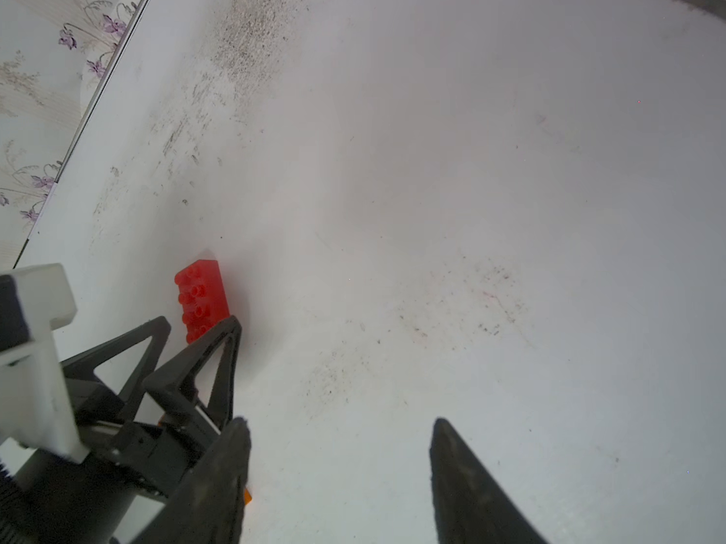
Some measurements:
Tell the distance of the fingers tips to the red lego brick. No need to be exact. -> 21cm
